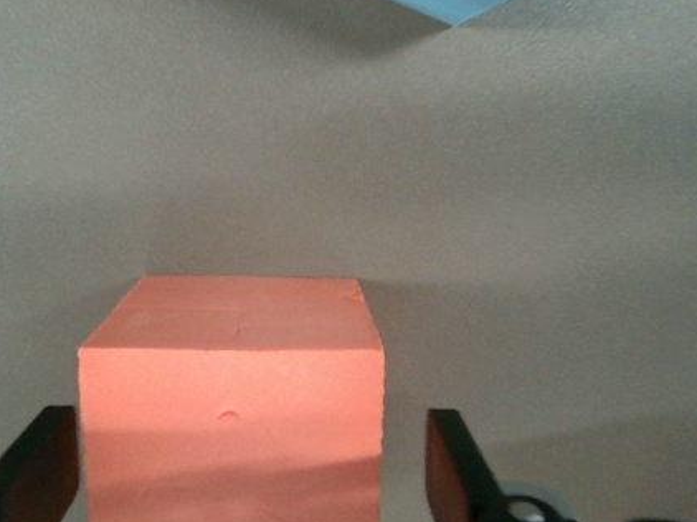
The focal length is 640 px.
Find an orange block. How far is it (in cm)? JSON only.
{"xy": [232, 390], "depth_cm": 12.8}
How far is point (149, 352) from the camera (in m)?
0.128
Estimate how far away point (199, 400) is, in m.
0.129
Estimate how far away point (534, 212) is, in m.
0.182
